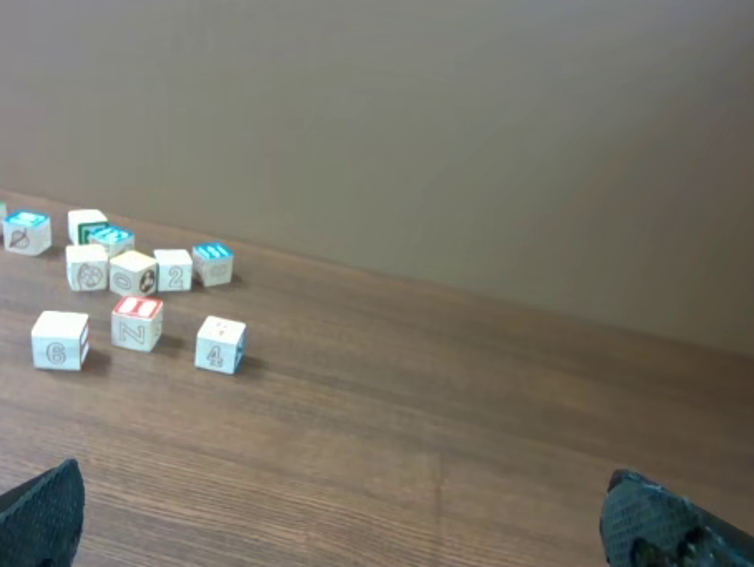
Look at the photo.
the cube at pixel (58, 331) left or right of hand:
left
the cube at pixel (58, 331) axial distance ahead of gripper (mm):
248
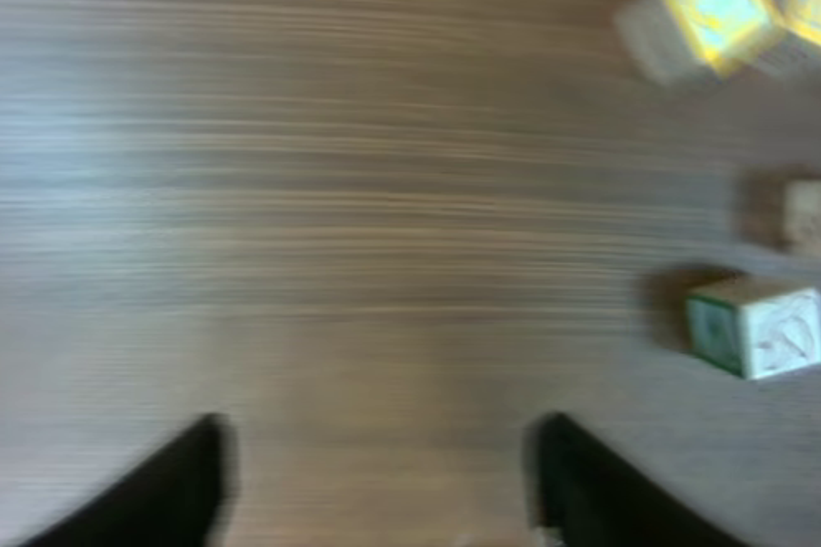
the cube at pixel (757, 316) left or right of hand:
right
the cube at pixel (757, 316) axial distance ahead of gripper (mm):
91
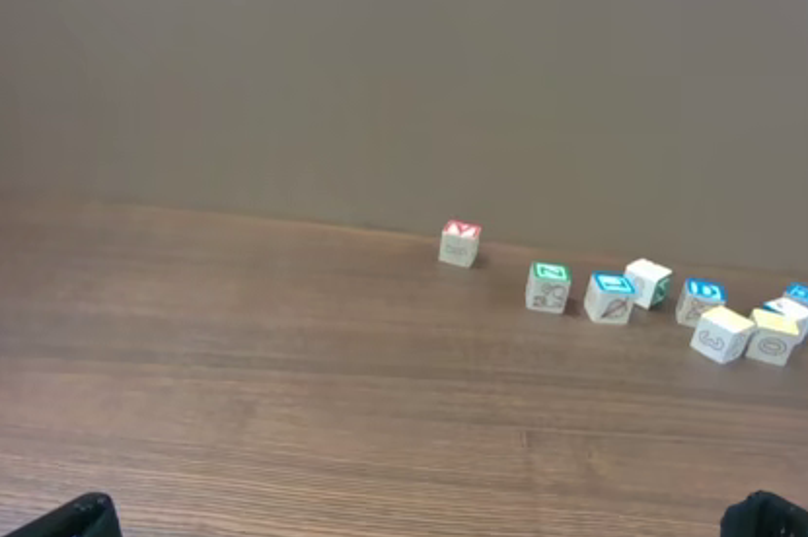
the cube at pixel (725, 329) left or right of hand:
right
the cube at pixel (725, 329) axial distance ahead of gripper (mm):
346
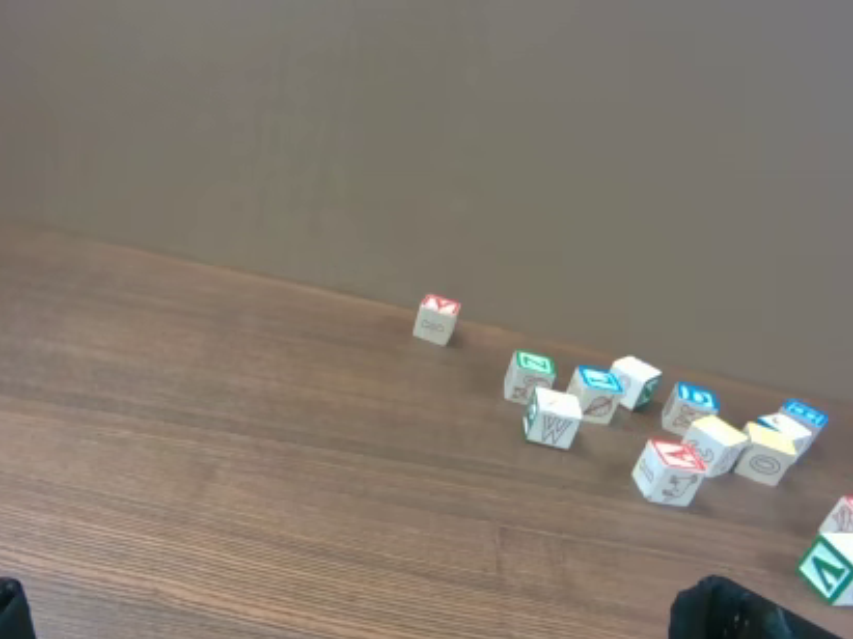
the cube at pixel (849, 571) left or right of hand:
right
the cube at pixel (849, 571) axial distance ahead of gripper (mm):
216
